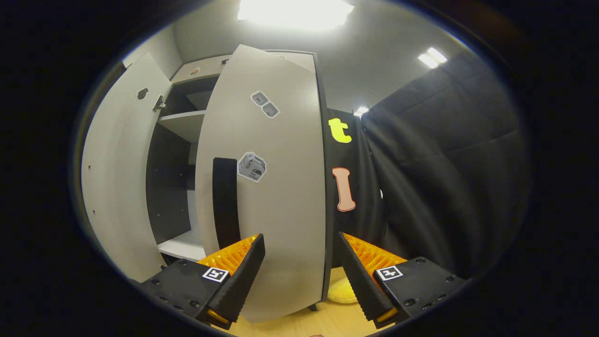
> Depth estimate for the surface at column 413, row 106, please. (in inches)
28.3 in
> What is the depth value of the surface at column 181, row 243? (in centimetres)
34.5 cm
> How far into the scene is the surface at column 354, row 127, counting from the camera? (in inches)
46.1 in
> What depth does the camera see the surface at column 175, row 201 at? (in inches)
16.3 in
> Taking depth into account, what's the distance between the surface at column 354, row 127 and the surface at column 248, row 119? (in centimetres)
114.1 cm
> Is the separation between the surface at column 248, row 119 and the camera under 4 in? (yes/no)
no
